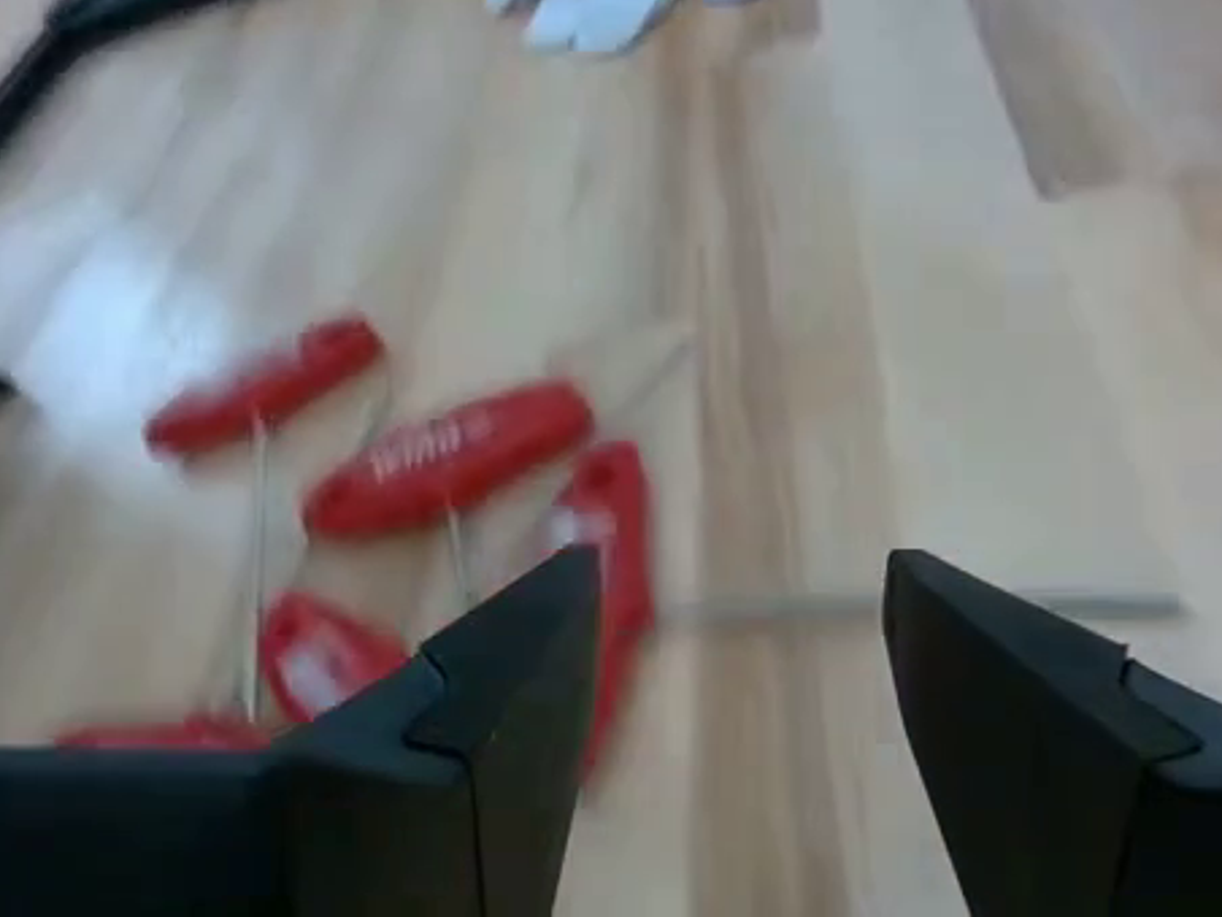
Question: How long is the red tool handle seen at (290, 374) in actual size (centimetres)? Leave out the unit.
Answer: 7.6

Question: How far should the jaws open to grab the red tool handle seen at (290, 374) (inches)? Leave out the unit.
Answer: 0.8

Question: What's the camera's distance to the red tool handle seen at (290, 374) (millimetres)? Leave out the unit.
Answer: 257

